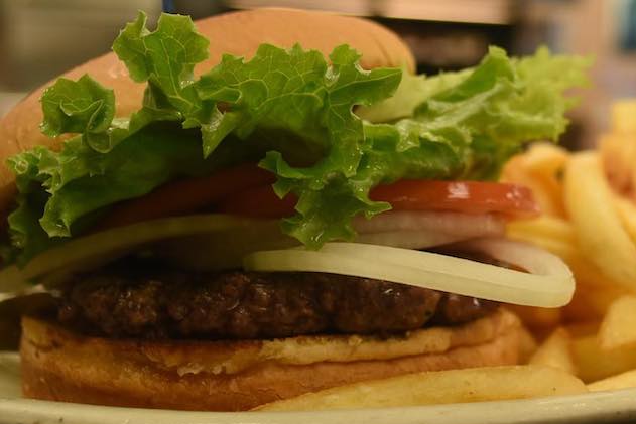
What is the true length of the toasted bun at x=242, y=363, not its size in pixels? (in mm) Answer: 107 mm.
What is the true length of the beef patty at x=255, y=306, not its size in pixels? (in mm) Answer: 94 mm.
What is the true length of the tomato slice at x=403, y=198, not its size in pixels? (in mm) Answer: 71 mm.
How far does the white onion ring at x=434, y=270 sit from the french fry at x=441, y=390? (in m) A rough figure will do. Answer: About 0.03 m apart.
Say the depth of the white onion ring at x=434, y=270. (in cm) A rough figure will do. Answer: That's 26 cm.
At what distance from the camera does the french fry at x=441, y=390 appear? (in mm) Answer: The camera is 247 mm from the french fry at x=441, y=390.
